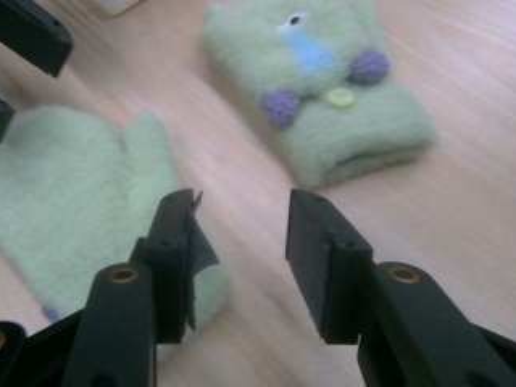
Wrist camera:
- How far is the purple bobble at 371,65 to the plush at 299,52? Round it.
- approx. 3cm
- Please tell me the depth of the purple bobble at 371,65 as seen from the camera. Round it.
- approx. 15cm
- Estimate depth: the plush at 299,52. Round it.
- approx. 15cm
